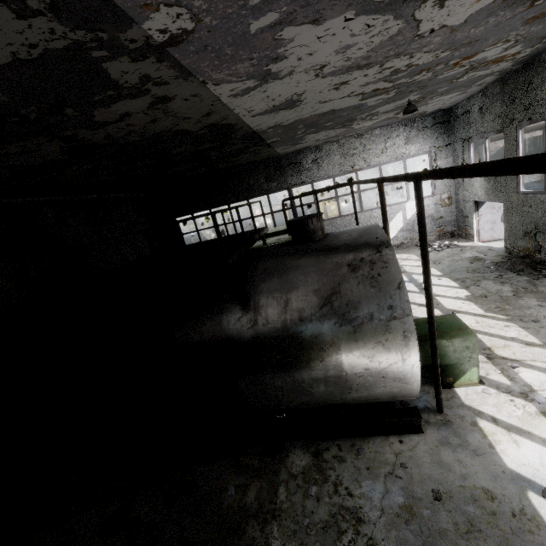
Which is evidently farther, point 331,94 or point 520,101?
point 520,101

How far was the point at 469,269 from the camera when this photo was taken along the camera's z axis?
11328 mm

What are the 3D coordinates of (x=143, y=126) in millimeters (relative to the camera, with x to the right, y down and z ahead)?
(-2920, -3306, 6168)

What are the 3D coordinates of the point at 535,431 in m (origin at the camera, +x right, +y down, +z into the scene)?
(4.40, 2.65, 4.58)

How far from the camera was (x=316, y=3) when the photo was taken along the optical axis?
3.51m

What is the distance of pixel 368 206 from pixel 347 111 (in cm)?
3012

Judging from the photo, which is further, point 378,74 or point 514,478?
point 378,74

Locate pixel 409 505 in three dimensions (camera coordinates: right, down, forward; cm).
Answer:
(201, 342, 401)

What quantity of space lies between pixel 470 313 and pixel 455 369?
3.40m

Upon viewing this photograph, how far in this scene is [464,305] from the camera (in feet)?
28.8

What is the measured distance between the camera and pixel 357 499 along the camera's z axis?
4.25 m

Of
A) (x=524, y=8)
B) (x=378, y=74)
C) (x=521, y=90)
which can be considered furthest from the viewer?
(x=521, y=90)

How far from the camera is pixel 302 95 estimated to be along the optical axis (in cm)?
679

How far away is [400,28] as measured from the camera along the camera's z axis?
468cm

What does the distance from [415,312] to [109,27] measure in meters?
9.81

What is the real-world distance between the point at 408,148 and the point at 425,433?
14.8 metres

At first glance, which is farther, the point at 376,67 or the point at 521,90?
the point at 521,90

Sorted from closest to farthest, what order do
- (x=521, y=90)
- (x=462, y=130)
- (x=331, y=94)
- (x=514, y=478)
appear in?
(x=514, y=478) < (x=331, y=94) < (x=521, y=90) < (x=462, y=130)

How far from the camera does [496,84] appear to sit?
34.7 feet

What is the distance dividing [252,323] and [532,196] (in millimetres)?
11570

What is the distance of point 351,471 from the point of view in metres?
4.68

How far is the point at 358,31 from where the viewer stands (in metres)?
4.42

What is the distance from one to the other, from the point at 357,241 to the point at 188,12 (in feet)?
12.8
